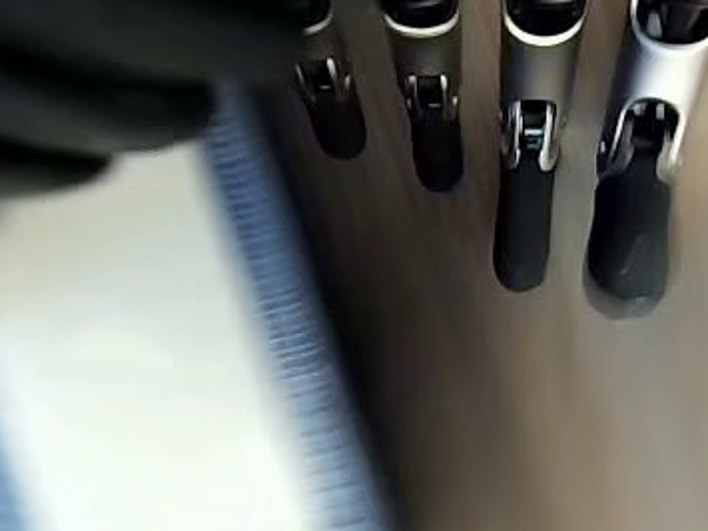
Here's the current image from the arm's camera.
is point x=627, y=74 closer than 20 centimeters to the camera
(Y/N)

Y

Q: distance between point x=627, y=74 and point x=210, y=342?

They're about 121 millimeters apart.

